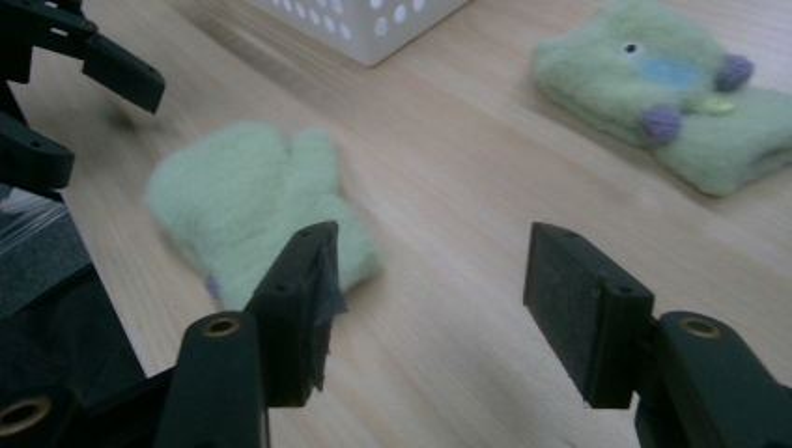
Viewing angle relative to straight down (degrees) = 35°
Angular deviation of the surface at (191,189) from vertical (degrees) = 85°
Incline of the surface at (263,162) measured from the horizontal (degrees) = 18°
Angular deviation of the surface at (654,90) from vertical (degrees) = 86°
